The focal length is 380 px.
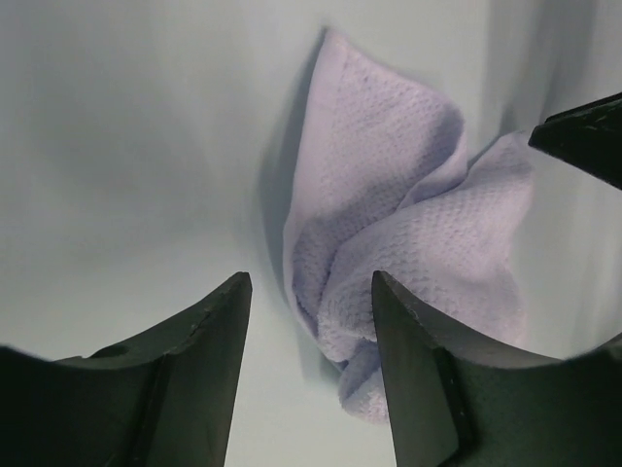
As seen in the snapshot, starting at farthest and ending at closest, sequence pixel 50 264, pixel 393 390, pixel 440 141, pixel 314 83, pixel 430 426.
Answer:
pixel 440 141 > pixel 314 83 > pixel 50 264 > pixel 393 390 > pixel 430 426

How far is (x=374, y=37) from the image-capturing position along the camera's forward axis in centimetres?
18.3

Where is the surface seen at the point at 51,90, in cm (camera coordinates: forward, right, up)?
(13.3, -9.0, 4.9)

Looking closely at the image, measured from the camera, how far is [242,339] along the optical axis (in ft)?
0.435

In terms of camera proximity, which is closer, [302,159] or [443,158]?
[302,159]

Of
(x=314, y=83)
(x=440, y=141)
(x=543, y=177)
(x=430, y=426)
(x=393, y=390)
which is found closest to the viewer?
(x=430, y=426)

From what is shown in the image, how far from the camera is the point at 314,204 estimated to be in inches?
7.55

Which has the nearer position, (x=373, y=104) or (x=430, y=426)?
(x=430, y=426)

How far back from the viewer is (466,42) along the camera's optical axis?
0.209 meters

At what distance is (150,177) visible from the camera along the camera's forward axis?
155 millimetres

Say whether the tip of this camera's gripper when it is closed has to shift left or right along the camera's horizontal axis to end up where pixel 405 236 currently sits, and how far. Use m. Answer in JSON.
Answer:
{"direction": "right", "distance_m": 0.048}

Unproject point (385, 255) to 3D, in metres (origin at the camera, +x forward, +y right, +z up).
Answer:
(0.181, 0.036, -0.011)

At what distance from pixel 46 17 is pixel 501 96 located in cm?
23.2

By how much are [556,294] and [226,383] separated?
0.335 meters

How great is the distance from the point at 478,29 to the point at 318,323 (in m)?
0.183

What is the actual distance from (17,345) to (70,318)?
20 millimetres

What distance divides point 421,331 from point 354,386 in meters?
0.125

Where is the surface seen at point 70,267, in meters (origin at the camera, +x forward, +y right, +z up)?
(0.151, -0.096, -0.014)

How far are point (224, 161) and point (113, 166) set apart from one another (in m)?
0.044

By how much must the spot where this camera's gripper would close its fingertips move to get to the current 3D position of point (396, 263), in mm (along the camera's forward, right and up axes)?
(29, 42, 3)

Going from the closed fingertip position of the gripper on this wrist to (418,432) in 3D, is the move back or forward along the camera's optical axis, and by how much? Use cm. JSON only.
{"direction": "back", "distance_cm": 6.3}

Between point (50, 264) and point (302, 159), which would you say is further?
point (302, 159)

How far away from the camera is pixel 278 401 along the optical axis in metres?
0.221

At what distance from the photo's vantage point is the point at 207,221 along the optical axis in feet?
0.559

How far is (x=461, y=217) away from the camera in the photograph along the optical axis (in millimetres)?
199

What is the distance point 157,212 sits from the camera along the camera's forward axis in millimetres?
160

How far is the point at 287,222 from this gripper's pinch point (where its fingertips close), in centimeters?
4.4
